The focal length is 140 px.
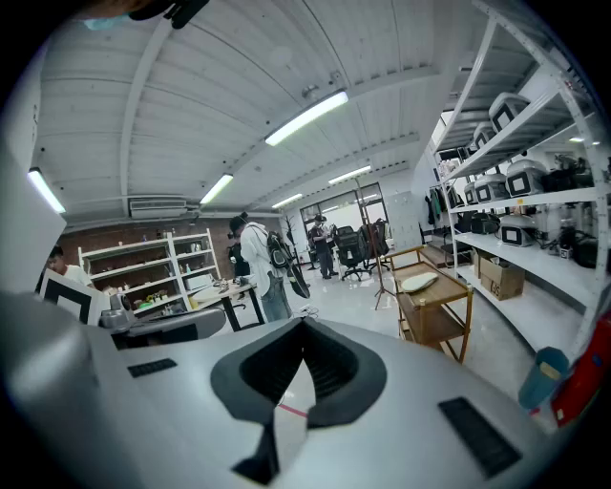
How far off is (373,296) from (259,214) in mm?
3844

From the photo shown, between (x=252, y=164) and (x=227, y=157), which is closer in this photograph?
(x=227, y=157)

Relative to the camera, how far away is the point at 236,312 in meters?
2.548

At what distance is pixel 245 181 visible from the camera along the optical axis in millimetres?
3205

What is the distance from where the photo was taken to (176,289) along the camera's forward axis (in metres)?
2.736

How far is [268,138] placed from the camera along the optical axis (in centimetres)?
161.0

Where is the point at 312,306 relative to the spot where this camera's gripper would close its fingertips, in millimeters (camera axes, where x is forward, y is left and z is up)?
(2151, -150, -889)

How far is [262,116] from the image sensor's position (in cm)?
151.6

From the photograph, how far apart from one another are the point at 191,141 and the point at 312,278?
3.872 metres

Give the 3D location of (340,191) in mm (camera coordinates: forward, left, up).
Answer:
(4385, -1170, 1826)

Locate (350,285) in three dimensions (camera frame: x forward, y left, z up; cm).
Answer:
(272.2, -92.4, -72.5)

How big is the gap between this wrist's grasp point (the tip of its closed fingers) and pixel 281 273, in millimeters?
1420

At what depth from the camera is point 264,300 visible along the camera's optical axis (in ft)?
4.717

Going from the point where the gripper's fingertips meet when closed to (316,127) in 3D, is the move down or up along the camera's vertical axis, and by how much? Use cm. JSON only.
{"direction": "up", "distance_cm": 205.0}

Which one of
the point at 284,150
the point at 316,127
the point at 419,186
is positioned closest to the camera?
the point at 316,127

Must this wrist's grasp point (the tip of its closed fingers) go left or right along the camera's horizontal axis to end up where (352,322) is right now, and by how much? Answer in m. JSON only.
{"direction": "right", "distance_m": 0.585}

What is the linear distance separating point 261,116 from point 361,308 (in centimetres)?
294.9

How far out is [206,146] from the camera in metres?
1.710

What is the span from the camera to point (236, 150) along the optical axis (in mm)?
2062

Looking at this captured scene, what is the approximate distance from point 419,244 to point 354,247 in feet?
9.266

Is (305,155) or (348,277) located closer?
(305,155)

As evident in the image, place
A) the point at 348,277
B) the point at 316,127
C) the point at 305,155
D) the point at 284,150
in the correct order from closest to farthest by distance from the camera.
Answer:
the point at 316,127, the point at 284,150, the point at 305,155, the point at 348,277

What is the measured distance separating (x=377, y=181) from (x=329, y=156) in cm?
222.5

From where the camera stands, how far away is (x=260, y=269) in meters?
1.398

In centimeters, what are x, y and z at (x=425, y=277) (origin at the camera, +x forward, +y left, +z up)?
(67.9, -69.7, -16.7)

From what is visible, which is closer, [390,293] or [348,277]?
[390,293]

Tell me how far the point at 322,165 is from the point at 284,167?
39.64 inches
